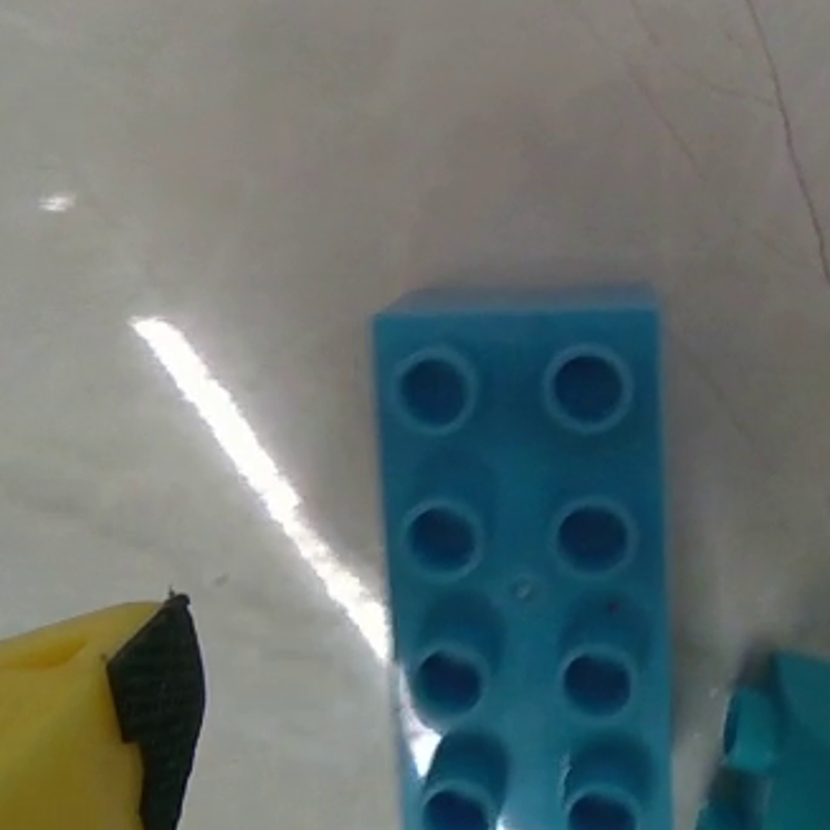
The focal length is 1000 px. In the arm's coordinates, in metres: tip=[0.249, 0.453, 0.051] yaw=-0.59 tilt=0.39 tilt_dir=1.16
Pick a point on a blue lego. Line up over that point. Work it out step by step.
Blue lego: pixel (517, 401)
Going straight down, the gripper lands at: (535, 584)
Error right in the picture ~ -0.002 m
Error up in the picture ~ 0.021 m
Picture right, in the arm's axes = (cos(yaw), sin(yaw)) = (cos(-0.59), sin(-0.59)) = (0.831, -0.556)
Picture up, in the arm's axes = (-sin(yaw), cos(yaw)) = (0.556, 0.831)
Move = error right * picture right + error up * picture up = -0.002 * (0.831, -0.556) + 0.021 * (0.556, 0.831) = (0.010, 0.019) m
New position = tip + move = (0.249, 0.453) + (0.010, 0.019) = (0.259, 0.472) m
Length of the move = sqrt(0.010**2 + 0.019**2) = 0.021 m
Lined up before moving (within 0.02 m)? 0.021 >= 0.02, so no
